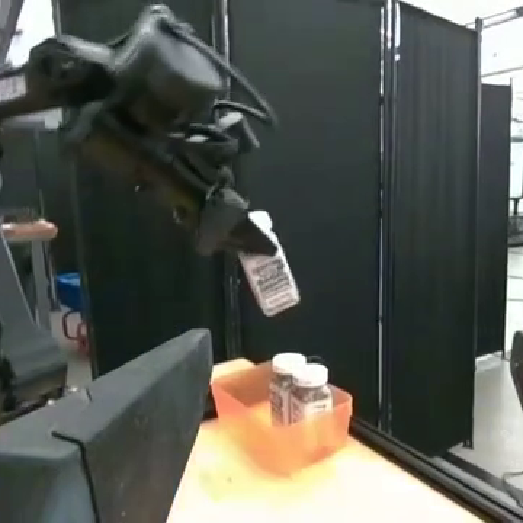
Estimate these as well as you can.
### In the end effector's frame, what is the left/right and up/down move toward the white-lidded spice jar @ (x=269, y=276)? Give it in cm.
Shift 5.9 centimeters left and 13.0 centimeters down.

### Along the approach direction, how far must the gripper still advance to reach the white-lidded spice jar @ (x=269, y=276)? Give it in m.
Approximately 0.362 meters.

